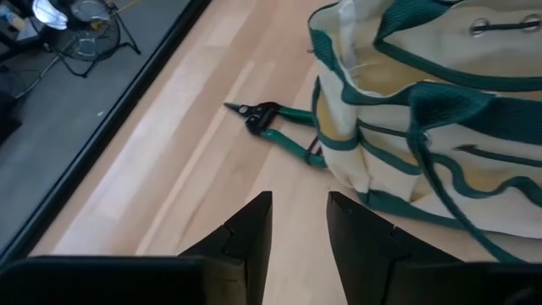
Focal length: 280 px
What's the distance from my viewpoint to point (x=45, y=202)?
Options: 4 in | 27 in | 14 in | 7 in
14 in
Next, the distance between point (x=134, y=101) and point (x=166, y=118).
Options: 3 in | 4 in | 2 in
3 in
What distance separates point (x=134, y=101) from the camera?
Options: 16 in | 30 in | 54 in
16 in
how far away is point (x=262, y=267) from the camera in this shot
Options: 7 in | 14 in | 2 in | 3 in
3 in
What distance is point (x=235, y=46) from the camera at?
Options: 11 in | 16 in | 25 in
16 in
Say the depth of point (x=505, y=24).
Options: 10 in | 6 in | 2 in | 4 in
6 in
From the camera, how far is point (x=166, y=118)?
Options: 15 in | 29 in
15 in
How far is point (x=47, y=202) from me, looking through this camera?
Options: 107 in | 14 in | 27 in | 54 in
14 in
